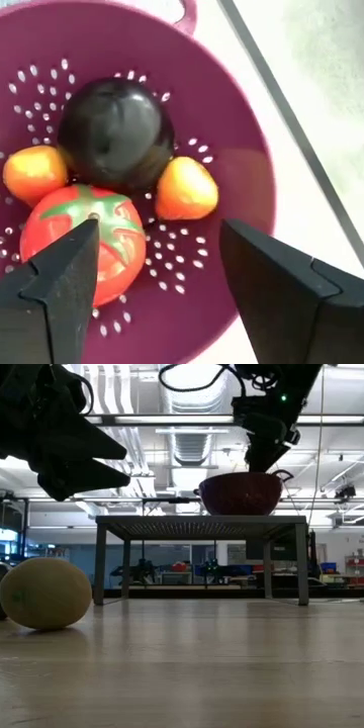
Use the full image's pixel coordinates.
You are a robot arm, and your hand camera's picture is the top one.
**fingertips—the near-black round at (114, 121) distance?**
roughly 0.053 meters

